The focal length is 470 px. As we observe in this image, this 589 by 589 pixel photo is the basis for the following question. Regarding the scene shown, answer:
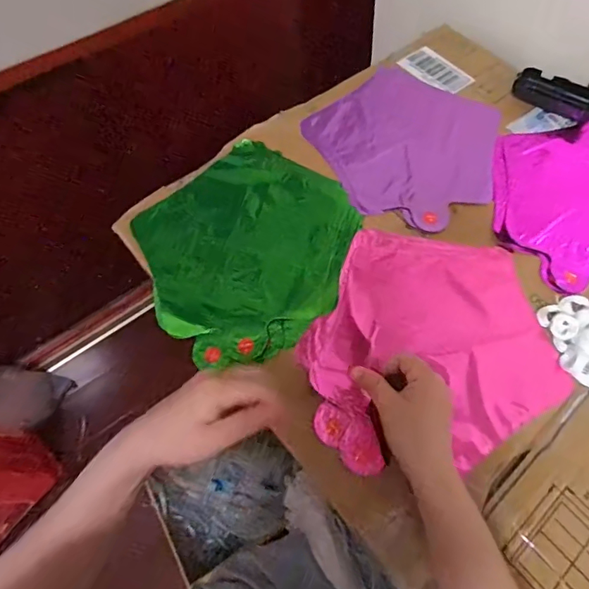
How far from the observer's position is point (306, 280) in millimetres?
501

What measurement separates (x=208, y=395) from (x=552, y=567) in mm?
309

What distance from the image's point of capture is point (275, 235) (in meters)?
0.529

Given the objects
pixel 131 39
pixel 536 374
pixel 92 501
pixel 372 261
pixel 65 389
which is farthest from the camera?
pixel 65 389

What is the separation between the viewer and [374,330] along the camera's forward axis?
1.542 feet

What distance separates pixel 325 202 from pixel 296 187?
1.66 inches

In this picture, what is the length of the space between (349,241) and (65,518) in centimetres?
34.5

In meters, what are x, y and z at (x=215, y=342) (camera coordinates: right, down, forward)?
(-0.076, 0.046, 0.480)

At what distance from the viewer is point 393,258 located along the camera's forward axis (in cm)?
50.3

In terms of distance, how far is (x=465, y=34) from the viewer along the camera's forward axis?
693mm

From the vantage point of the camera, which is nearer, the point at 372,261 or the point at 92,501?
the point at 92,501

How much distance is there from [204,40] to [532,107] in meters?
0.593

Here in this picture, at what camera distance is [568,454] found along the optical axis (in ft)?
1.360

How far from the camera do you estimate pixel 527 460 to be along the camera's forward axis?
1.371ft

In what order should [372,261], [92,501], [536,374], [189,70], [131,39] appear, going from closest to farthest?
[92,501] → [536,374] → [372,261] → [131,39] → [189,70]

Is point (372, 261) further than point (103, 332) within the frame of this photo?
No

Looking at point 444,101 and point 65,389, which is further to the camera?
point 65,389

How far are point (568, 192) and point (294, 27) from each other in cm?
64.3

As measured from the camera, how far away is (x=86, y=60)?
768 mm

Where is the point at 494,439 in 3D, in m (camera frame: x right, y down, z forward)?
(0.180, 0.130, 0.422)

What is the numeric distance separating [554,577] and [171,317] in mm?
410

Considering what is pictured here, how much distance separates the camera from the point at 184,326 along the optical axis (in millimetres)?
501

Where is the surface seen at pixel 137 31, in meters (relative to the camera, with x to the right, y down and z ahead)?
(-0.261, -0.441, 0.784)
